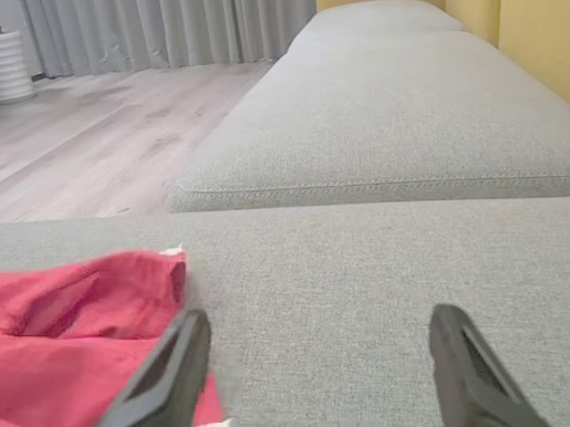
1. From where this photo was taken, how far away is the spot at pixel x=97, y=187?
About 175.9 cm from the camera.
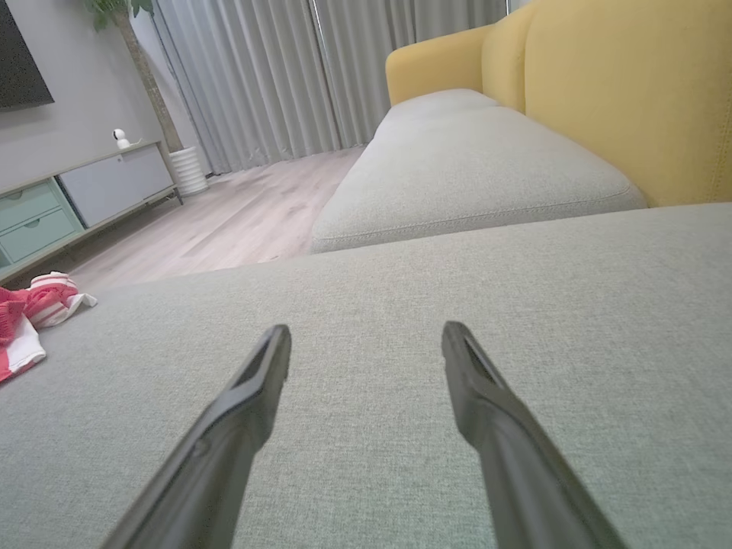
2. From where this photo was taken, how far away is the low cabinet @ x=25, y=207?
About 187.4 cm from the camera.
